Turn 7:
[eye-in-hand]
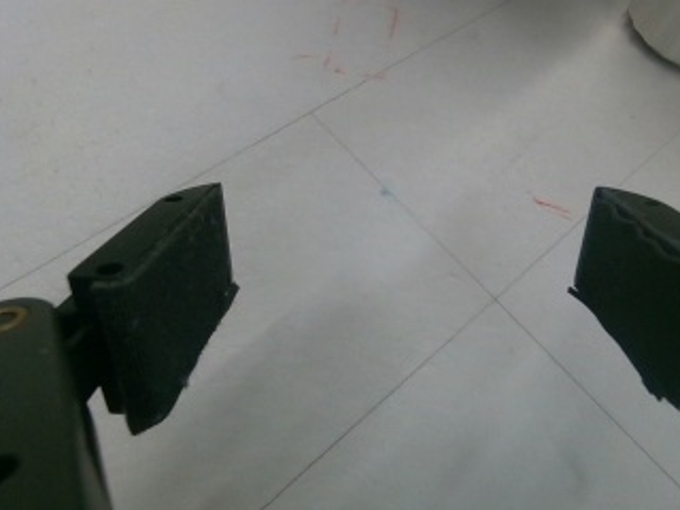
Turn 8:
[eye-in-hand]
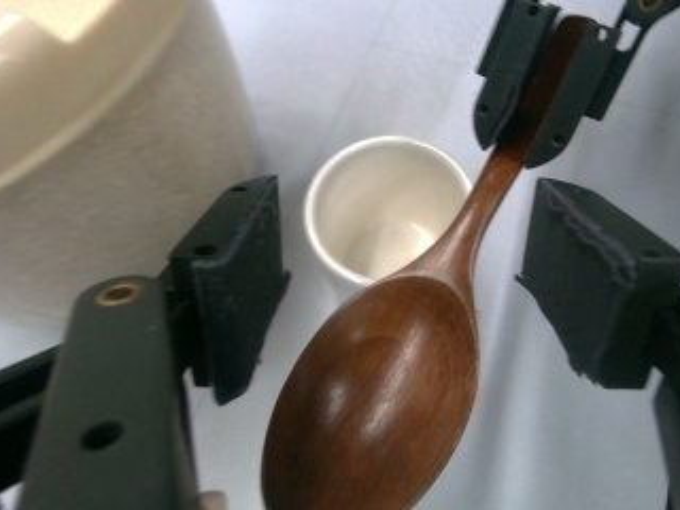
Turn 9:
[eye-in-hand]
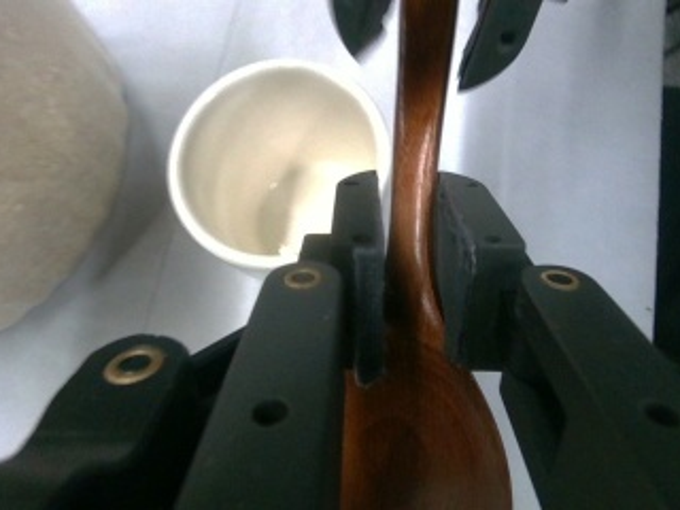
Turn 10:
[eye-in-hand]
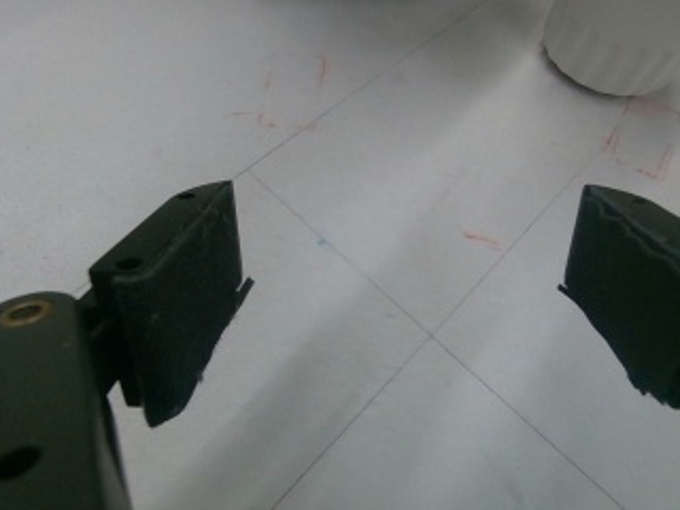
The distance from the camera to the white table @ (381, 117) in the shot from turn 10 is 192 mm.
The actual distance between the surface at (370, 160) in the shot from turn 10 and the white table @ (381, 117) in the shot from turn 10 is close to 23 mm.
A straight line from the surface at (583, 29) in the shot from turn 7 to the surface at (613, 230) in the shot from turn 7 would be 155 mm long.
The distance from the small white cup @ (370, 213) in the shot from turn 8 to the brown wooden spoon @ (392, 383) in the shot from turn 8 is 135 mm.
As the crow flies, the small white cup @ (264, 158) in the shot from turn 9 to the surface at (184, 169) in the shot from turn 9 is 44 mm.
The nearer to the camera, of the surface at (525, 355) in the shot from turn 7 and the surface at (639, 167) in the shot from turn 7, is the surface at (525, 355) in the shot from turn 7.
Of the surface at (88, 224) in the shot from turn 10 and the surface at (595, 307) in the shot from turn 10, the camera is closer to the surface at (595, 307) in the shot from turn 10.
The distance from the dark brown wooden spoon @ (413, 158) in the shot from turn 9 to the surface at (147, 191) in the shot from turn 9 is 151 mm.
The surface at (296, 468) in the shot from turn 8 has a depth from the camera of 92 mm.
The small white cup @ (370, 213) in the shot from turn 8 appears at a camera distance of 220 mm.
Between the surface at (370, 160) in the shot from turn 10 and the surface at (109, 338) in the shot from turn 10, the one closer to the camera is the surface at (109, 338) in the shot from turn 10.
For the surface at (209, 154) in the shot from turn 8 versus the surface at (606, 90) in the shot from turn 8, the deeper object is the surface at (209, 154) in the shot from turn 8.
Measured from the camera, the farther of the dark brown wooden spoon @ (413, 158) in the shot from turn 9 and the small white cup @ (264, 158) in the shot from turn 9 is the small white cup.
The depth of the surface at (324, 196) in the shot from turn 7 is 153 mm.
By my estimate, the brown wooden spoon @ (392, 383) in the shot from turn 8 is 93 mm from the camera.
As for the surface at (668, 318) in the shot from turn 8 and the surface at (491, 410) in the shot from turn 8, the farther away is the surface at (491, 410) in the shot from turn 8.
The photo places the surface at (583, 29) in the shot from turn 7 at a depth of 193 mm.
